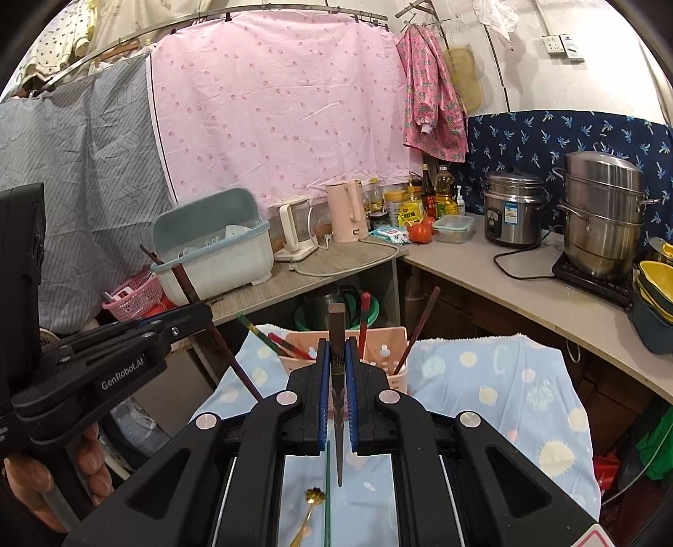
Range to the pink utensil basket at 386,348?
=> approximately 388mm
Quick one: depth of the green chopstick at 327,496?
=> approximately 274mm
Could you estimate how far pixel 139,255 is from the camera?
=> approximately 808mm
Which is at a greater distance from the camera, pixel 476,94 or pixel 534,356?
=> pixel 476,94
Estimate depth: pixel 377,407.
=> approximately 75mm
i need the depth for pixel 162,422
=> approximately 743mm
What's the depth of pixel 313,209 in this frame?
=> approximately 1088mm
